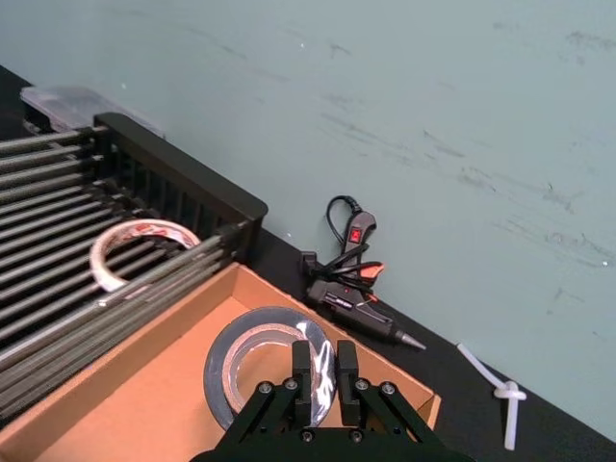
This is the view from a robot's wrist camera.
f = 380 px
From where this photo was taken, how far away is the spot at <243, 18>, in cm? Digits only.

37.3

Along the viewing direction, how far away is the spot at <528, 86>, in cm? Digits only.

27.6

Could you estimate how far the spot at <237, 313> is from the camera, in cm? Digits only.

34.3

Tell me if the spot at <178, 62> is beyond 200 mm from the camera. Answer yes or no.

yes

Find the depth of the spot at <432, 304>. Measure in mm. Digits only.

384

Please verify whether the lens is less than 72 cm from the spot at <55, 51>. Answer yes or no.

yes

